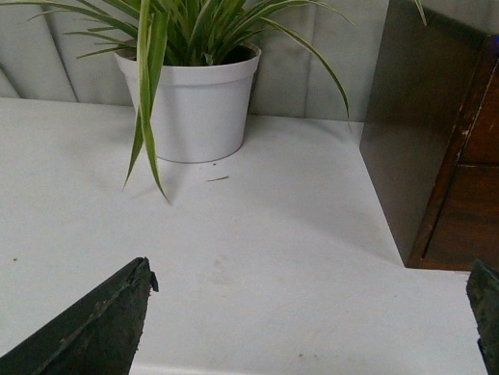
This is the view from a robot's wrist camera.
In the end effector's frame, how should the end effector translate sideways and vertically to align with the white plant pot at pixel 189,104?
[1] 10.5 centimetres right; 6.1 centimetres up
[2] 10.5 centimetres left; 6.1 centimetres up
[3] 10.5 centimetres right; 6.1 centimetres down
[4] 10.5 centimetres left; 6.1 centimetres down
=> [4] 10.5 centimetres left; 6.1 centimetres down
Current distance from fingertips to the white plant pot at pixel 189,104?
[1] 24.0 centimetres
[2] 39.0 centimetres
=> [2] 39.0 centimetres
